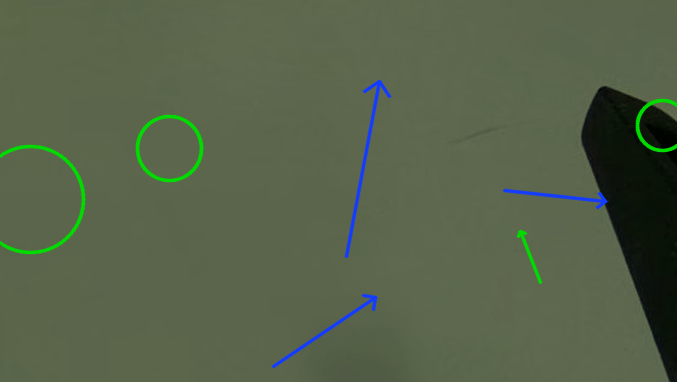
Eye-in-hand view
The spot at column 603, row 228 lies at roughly 253 millimeters from the camera.
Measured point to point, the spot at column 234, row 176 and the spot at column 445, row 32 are 112 millimeters apart.
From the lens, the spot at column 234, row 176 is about 251 millimeters away.
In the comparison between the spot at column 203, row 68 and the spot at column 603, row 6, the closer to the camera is the spot at column 203, row 68.
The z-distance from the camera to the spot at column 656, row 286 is 107 millimeters.
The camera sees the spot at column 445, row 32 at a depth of 317 millimeters.
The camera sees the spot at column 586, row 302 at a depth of 232 millimeters.
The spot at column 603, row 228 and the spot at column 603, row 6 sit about 123 millimeters from each other.
